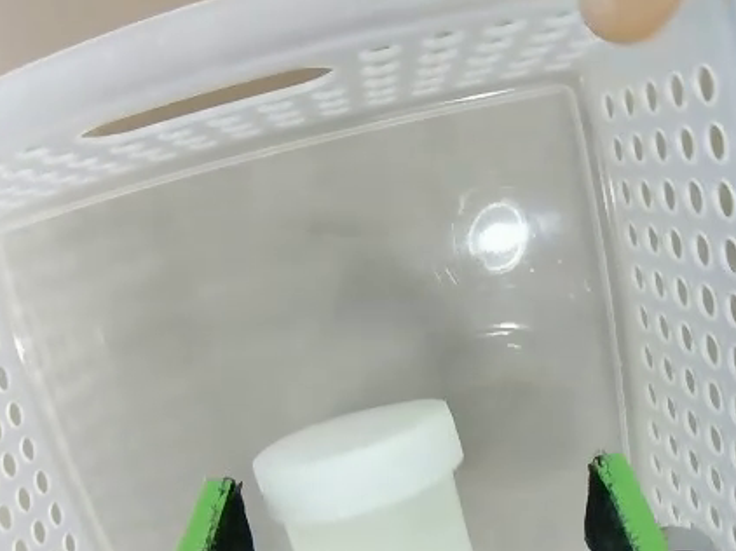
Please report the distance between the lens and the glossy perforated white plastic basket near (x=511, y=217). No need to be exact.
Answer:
Approx. 18 cm.
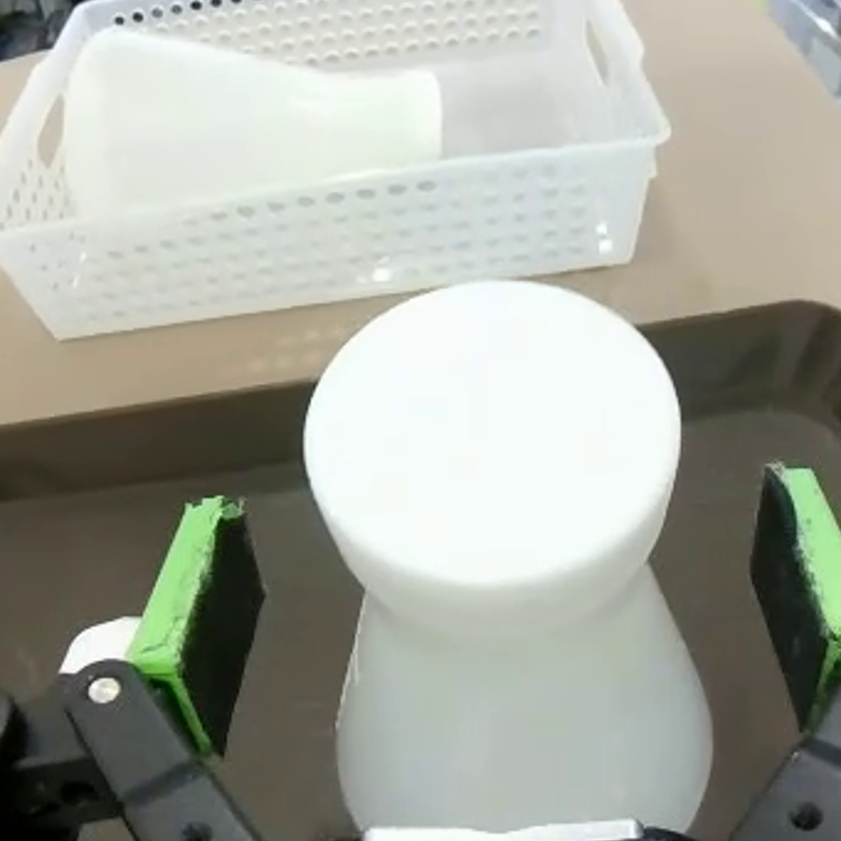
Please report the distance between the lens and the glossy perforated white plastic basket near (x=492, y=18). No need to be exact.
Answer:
Approx. 50 cm.
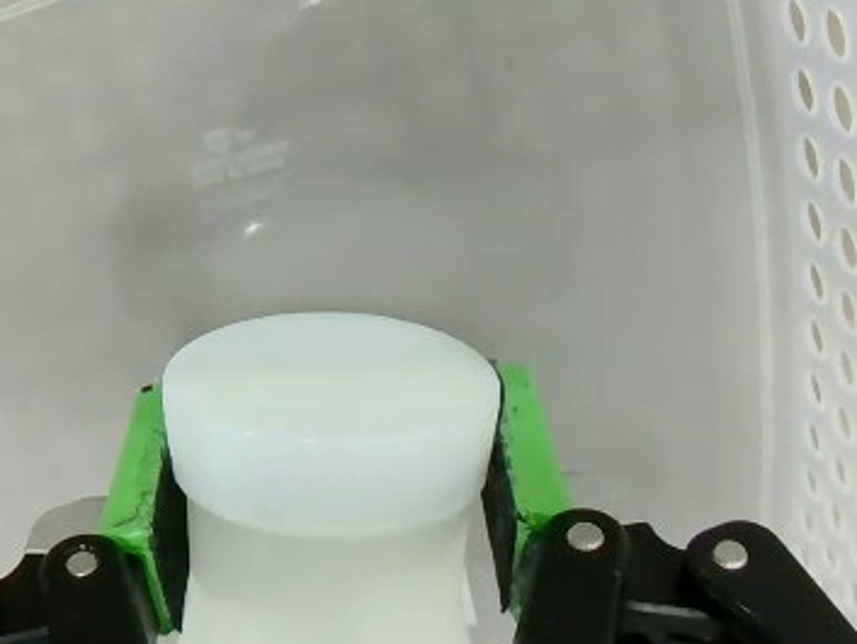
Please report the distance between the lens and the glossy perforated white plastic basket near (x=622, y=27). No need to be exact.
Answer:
Approx. 14 cm.
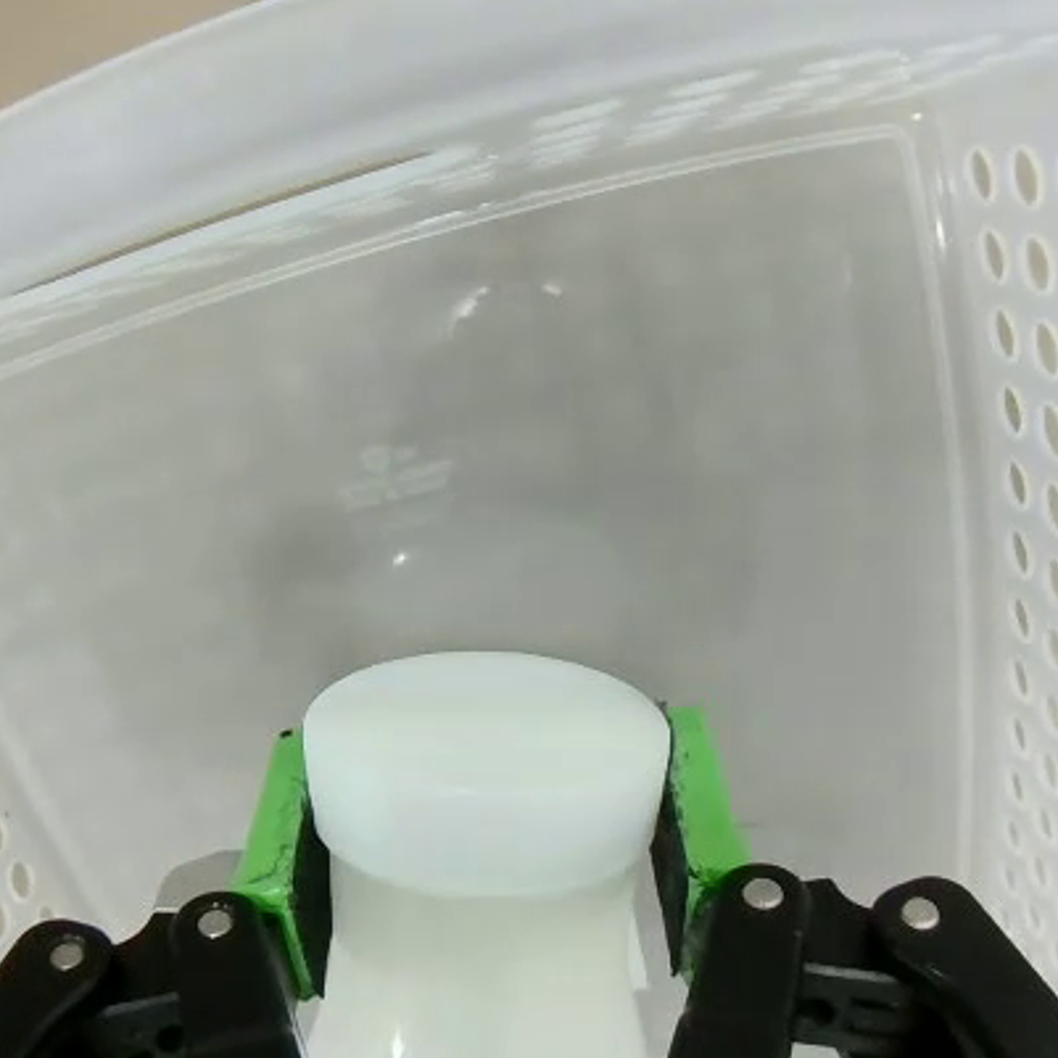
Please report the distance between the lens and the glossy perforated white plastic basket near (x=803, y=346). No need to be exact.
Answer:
Approx. 14 cm.
